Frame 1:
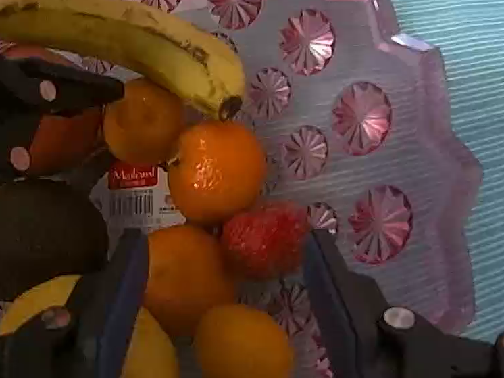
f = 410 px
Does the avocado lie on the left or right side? left
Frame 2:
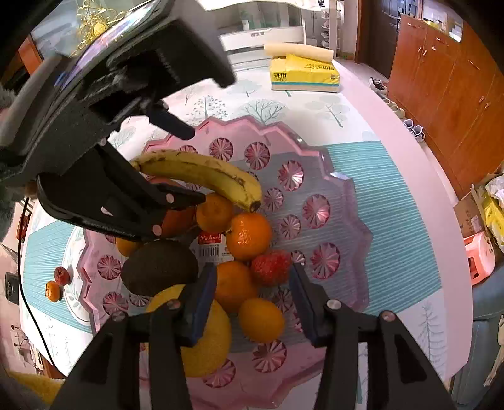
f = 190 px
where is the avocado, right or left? left
